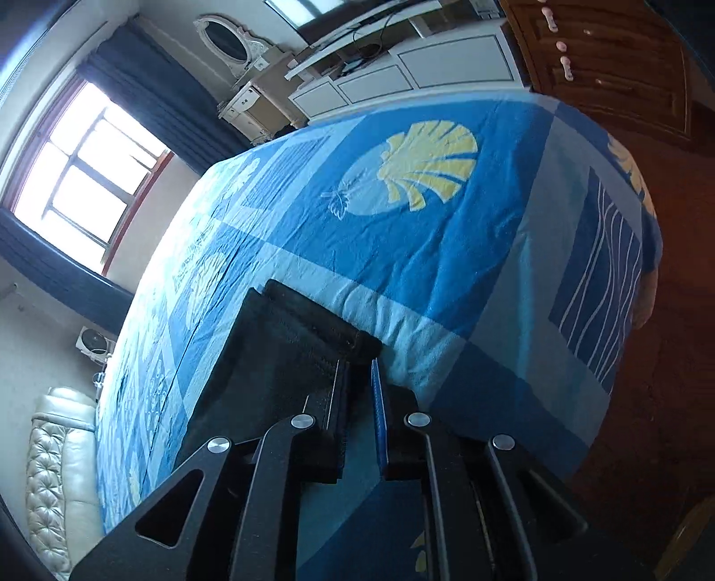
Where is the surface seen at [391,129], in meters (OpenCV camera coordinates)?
(0.032, -0.183, 0.255)

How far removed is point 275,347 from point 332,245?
0.304ft

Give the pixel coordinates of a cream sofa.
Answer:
[53, 469]

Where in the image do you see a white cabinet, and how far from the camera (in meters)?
[401, 71], 0.903 meters

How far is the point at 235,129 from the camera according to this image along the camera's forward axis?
7.685 feet

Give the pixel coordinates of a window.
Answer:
(75, 169)

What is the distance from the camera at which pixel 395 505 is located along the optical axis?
4.27 inches

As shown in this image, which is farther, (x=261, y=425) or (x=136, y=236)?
(x=136, y=236)

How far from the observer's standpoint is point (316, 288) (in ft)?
0.68

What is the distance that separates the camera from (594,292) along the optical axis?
4.17 inches

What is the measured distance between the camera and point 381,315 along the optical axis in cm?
16.3

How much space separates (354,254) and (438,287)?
75 mm

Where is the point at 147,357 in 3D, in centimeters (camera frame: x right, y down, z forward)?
(-45.3, 12.4, 43.5)

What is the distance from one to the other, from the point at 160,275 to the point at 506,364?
3.002ft

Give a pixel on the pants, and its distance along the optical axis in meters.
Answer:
[277, 358], 0.189 meters

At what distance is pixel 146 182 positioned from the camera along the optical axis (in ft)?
6.91

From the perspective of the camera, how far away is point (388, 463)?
6.6 cm

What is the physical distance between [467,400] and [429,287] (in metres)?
0.07

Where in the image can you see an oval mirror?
(229,40)

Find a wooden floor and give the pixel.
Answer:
(661, 403)

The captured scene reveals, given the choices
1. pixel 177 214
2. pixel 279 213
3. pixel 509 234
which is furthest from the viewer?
pixel 177 214

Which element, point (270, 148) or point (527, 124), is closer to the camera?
point (527, 124)

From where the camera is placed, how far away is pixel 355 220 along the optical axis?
217 mm
